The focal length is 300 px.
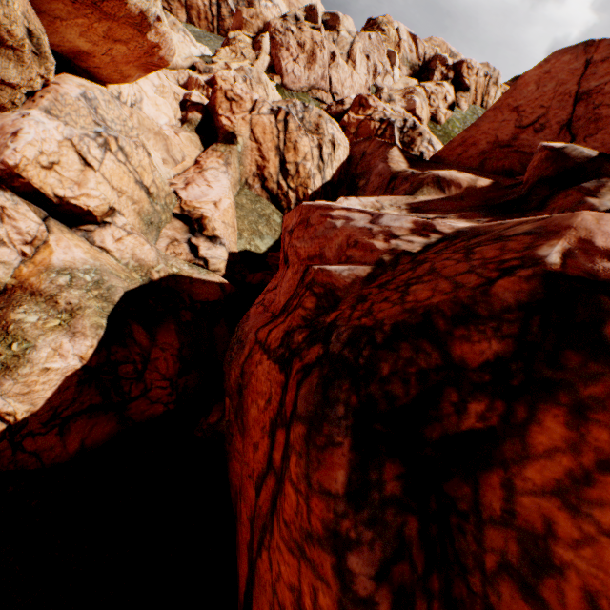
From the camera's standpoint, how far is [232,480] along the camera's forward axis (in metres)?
10.2

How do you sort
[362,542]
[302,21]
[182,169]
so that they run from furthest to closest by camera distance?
1. [302,21]
2. [182,169]
3. [362,542]

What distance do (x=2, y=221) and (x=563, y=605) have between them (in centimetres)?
1584

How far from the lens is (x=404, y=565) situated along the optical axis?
4145 mm

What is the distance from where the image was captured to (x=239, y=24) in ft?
112

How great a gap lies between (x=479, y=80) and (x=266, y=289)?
195ft

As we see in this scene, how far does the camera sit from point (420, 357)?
182 inches

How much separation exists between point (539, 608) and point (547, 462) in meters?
1.38

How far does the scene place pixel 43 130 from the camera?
1102 centimetres

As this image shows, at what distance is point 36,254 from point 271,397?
10.5m

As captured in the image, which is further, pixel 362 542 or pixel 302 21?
pixel 302 21

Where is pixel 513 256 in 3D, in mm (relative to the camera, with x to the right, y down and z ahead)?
(3057, -706, 4477)

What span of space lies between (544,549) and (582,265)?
3.30 meters

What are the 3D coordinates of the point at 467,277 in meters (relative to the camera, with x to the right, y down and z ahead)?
(2.49, -0.42, 4.66)

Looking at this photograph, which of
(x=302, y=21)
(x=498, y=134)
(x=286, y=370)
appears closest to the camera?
(x=286, y=370)

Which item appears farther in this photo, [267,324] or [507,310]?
[267,324]

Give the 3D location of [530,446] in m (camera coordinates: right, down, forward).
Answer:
(2.63, 1.65, 3.56)

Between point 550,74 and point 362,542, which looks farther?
point 550,74

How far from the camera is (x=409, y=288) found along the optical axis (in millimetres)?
5477

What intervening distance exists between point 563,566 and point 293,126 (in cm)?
2672

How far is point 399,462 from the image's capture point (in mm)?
4469

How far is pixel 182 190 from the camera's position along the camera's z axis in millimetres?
18625

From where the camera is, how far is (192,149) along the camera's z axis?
22.5 meters
